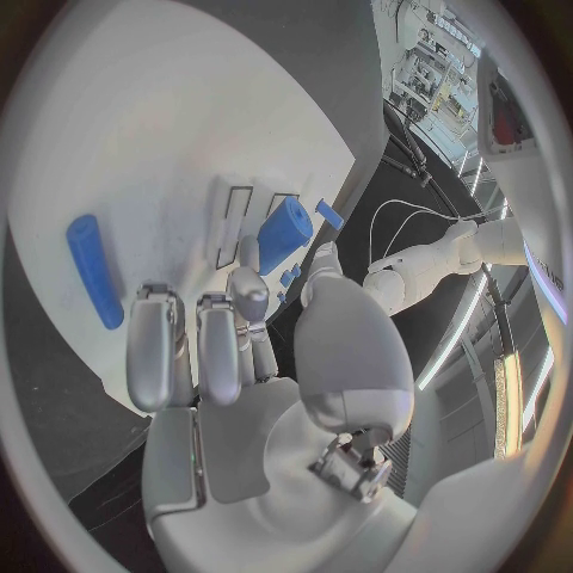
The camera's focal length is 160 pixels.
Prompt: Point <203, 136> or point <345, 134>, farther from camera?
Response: Point <345, 134> is farther.

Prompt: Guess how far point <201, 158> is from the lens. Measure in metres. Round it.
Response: The camera is 0.07m from point <201, 158>.

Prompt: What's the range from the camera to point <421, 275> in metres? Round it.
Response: Estimated at 0.29m.

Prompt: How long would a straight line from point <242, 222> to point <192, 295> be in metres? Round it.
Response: They're about 0.07m apart.

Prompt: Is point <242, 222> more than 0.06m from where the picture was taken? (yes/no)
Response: yes

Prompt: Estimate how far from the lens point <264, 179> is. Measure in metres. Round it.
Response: Estimated at 0.12m.

